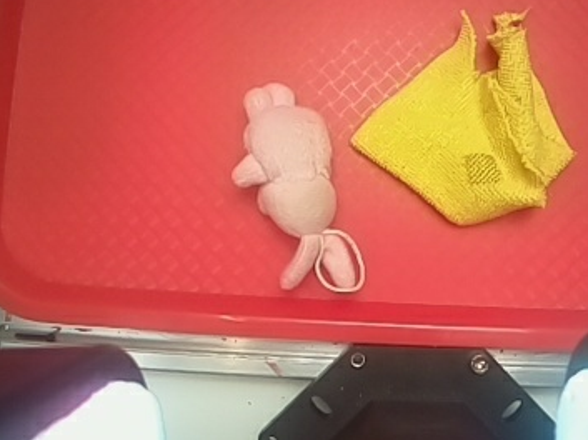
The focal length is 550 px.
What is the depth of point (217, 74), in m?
0.308
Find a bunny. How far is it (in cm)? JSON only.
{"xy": [289, 170], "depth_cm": 28.3}
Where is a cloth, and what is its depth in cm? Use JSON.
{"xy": [467, 132], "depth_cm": 29.8}
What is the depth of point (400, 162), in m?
0.299
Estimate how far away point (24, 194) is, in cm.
29.9
